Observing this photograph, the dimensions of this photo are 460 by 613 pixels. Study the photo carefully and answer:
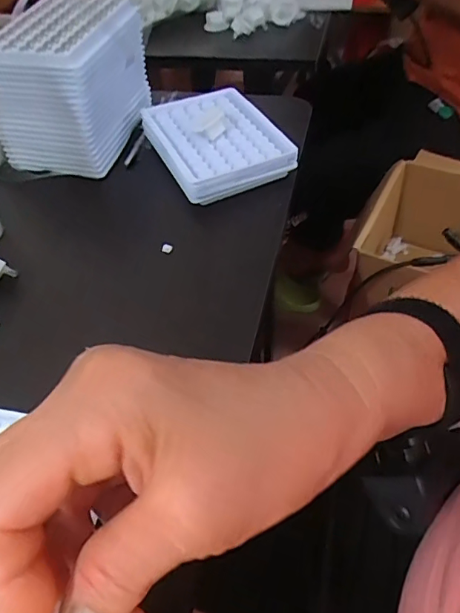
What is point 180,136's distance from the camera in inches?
16.64

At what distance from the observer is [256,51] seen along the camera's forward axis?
23.68 inches

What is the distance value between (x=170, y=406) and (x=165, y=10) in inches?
24.01

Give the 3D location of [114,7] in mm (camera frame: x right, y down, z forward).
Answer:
(-100, -258, 416)

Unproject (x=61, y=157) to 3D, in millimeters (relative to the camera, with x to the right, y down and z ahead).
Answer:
(-150, -132, 429)

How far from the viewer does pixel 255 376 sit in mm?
156

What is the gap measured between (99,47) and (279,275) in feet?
3.107

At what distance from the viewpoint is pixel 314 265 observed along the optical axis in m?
1.292

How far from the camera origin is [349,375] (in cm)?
17.9

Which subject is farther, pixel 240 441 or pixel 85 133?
pixel 85 133

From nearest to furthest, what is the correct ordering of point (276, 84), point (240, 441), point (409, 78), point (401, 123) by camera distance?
1. point (240, 441)
2. point (276, 84)
3. point (409, 78)
4. point (401, 123)

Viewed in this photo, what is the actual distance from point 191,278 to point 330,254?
84.8cm

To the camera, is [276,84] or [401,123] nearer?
[276,84]

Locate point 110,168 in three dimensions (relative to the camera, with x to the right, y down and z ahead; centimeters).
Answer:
(-10.7, -12.4, 43.2)

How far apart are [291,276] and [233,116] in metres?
0.892

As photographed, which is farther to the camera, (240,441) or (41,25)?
(41,25)

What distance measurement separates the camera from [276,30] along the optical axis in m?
0.584

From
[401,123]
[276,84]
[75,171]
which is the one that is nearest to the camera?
[75,171]

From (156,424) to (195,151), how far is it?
0.318m

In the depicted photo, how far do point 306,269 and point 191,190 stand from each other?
3.143ft

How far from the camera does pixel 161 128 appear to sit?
43.1 centimetres

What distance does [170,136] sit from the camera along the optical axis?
423mm

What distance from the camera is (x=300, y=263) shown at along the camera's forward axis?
1289mm
